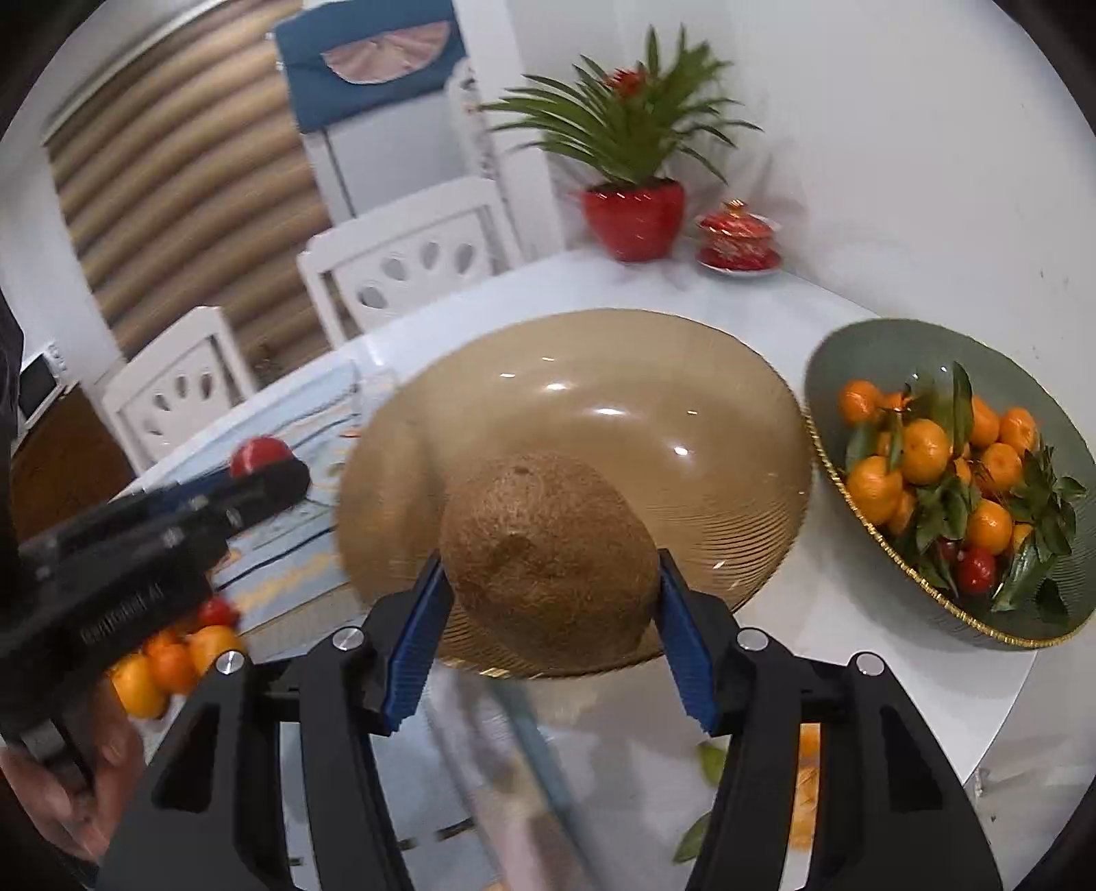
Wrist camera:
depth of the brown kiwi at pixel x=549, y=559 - 9cm.
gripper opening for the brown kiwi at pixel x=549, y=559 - 5cm.
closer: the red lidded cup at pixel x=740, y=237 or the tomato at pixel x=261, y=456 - The tomato.
